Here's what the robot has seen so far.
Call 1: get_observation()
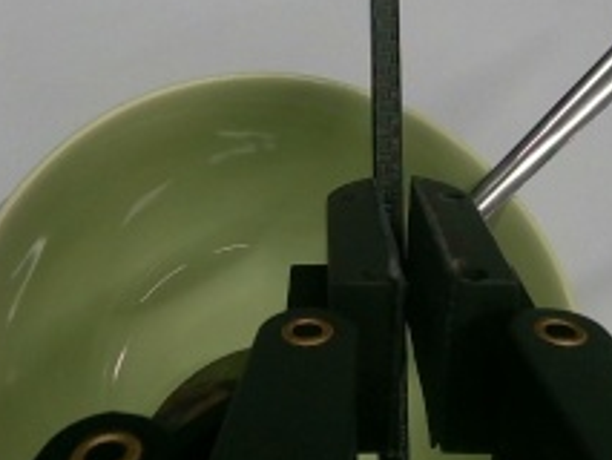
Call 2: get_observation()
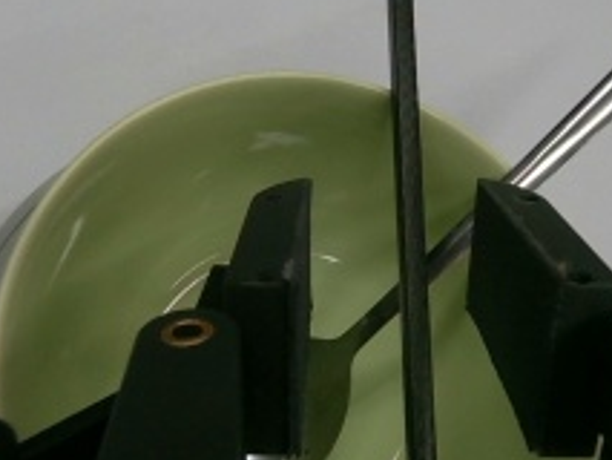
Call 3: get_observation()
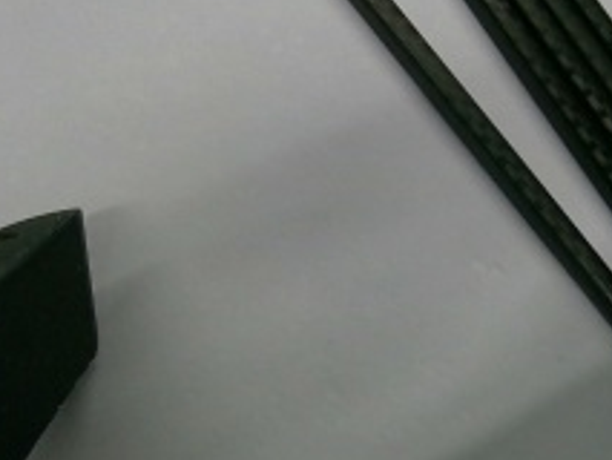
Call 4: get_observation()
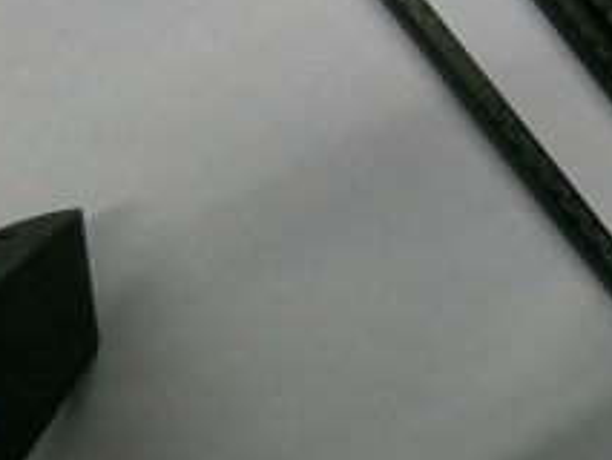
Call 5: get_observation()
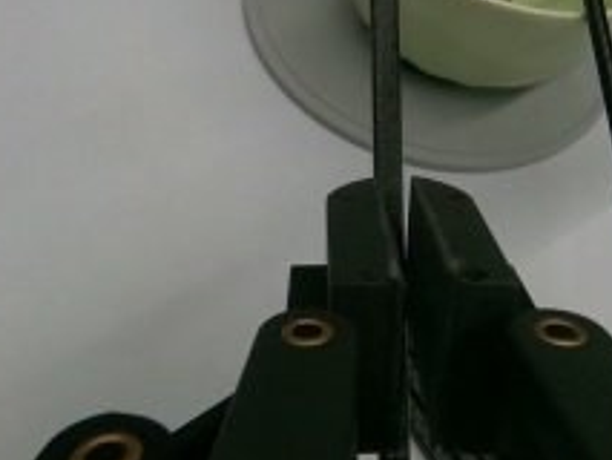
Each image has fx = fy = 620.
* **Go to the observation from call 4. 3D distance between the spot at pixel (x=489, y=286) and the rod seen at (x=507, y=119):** 3.0 cm.
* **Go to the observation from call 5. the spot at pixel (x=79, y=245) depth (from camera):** 19.5 cm.
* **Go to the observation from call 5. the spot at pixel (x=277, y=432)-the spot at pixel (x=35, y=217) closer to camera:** The spot at pixel (x=277, y=432).
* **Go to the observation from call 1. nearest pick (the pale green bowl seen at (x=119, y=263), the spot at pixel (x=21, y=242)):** The spot at pixel (x=21, y=242).
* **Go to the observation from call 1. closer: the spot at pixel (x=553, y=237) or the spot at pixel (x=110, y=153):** The spot at pixel (x=110, y=153).
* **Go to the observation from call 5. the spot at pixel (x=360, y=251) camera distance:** 8.4 cm.
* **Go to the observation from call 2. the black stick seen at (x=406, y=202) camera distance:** 11.5 cm.
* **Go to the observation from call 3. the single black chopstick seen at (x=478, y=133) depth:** 11.4 cm.
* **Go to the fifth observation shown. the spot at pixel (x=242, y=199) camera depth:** 20.8 cm.
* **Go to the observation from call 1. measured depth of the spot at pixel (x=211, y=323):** 17.2 cm.
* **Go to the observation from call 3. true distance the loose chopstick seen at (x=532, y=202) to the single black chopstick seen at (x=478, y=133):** 1.6 cm.
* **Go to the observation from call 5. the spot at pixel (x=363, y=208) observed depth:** 9.5 cm.
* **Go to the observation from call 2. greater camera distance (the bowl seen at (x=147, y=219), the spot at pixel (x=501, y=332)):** The bowl seen at (x=147, y=219).
